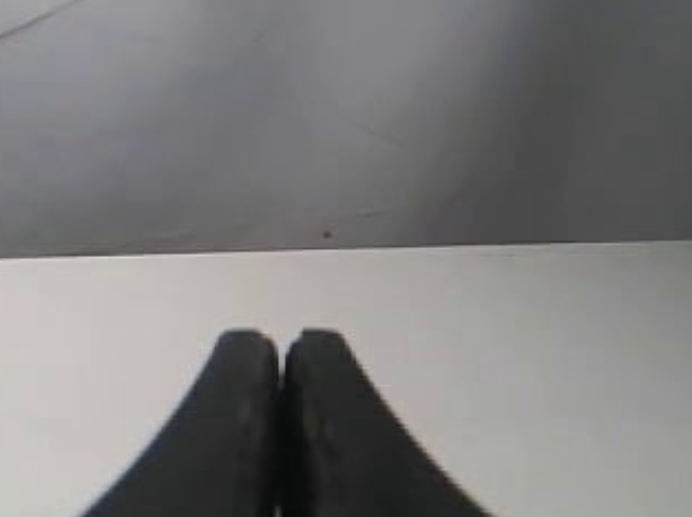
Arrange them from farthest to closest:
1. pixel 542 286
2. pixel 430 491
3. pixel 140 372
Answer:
pixel 542 286
pixel 140 372
pixel 430 491

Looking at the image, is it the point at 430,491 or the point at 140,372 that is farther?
the point at 140,372

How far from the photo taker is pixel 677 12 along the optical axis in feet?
2.56

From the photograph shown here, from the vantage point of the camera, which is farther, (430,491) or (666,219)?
(666,219)

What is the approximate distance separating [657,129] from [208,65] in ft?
1.09

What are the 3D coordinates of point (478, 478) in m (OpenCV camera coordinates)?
(0.057, 0.096, 0.496)

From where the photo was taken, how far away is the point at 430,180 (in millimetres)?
831

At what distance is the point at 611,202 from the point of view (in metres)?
0.84

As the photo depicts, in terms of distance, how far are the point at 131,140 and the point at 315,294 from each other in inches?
8.92

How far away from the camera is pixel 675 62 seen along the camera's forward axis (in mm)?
796

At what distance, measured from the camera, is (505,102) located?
80.6cm

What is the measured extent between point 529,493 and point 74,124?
0.45 metres

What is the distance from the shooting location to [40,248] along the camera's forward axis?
2.719 feet

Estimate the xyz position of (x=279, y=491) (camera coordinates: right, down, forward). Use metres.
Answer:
(-0.006, 0.022, 0.104)

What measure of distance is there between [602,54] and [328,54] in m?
0.20

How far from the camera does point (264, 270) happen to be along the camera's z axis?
684 millimetres

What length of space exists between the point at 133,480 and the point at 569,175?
0.77 meters

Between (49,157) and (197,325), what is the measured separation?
0.25 m

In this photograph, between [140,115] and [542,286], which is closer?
[542,286]

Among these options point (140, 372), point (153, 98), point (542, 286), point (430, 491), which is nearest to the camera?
point (430, 491)

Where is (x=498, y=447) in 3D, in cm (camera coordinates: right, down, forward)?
(6.9, 8.6, 51.8)

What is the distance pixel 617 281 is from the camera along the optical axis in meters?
0.69

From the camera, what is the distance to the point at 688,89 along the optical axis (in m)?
0.80
